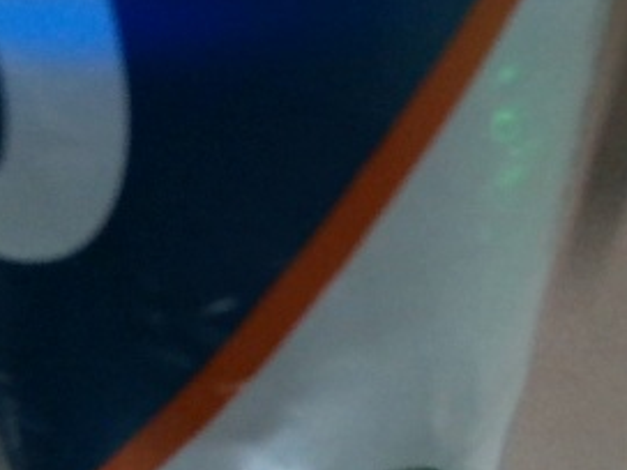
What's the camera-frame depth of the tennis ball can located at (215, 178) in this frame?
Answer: Around 75 millimetres.
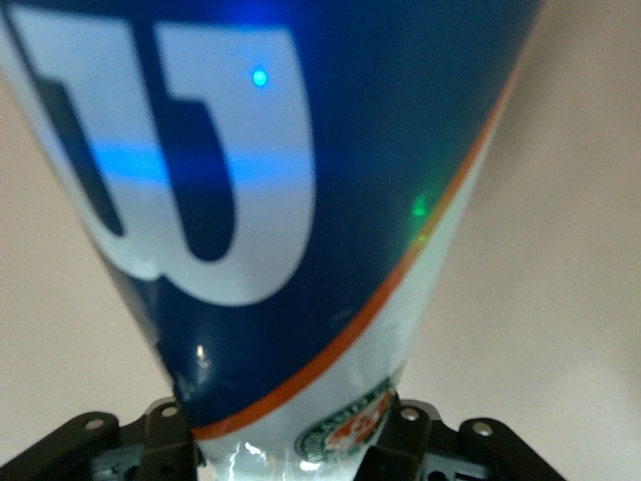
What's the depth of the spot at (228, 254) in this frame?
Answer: Around 67 millimetres.
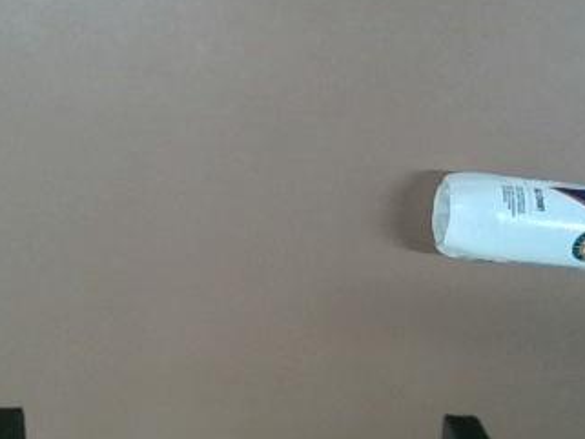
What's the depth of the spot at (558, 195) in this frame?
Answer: Around 585 millimetres.
